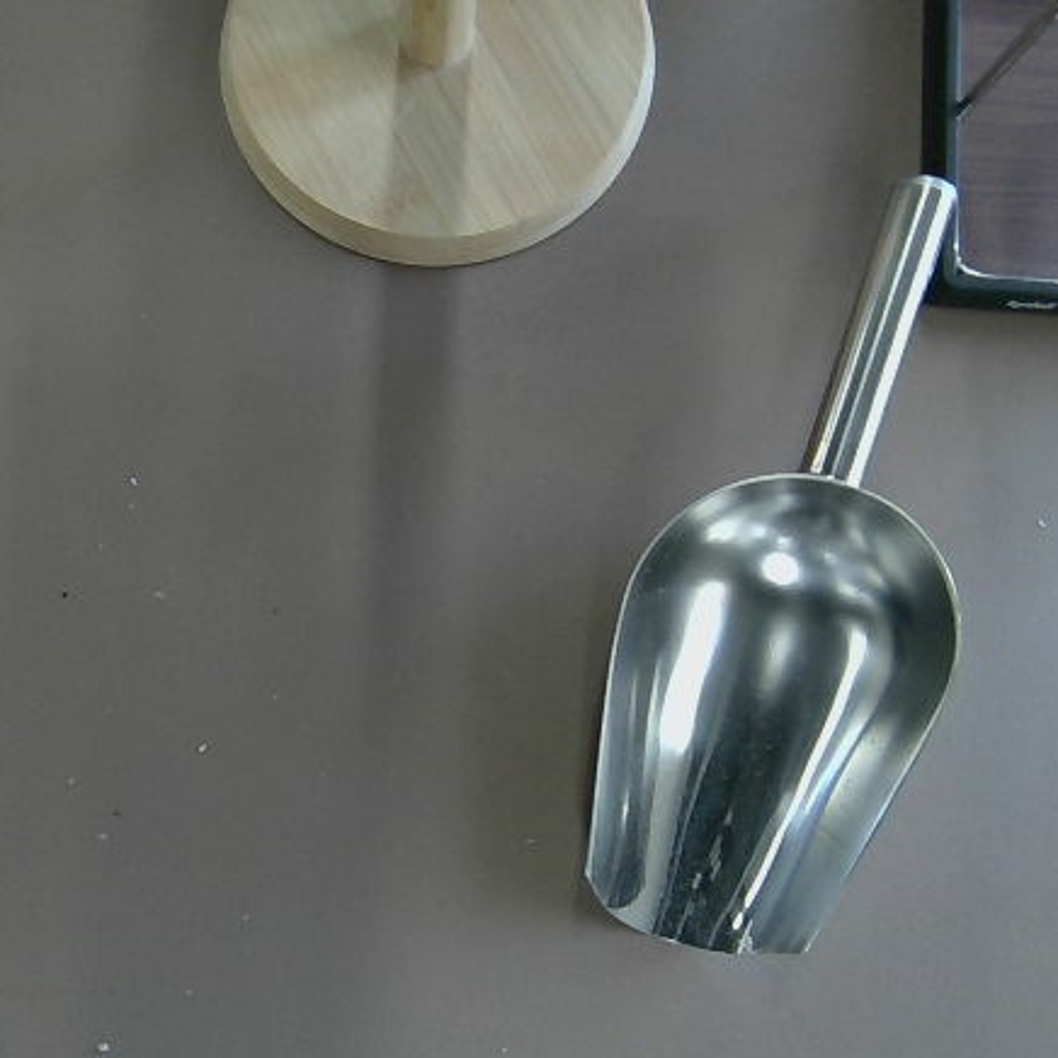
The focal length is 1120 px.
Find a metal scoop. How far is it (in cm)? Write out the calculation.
Position in the image: (787, 624)
Opposite edges: (685, 942), (939, 180)
Size in the image = √((939 − 685)² + (942 − 180)²) = 803 px
True size ≈ 23.7 cm
Distance = focal length × true size ÷ size in the image = 1120 × 23.7 ÷ 803 = 33.1 cm
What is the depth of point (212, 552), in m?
0.37
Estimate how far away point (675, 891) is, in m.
0.34
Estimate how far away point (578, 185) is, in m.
0.38
